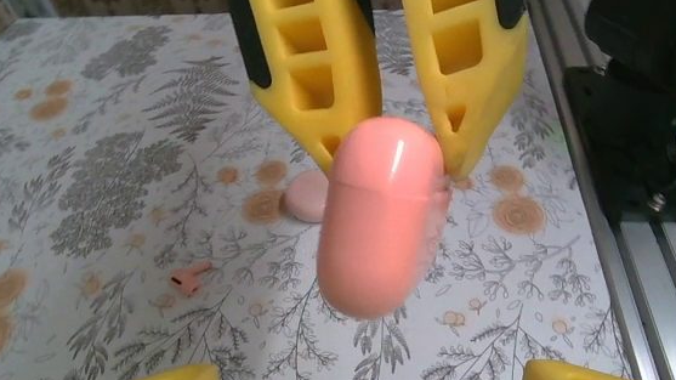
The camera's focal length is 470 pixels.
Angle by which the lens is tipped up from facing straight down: 45°
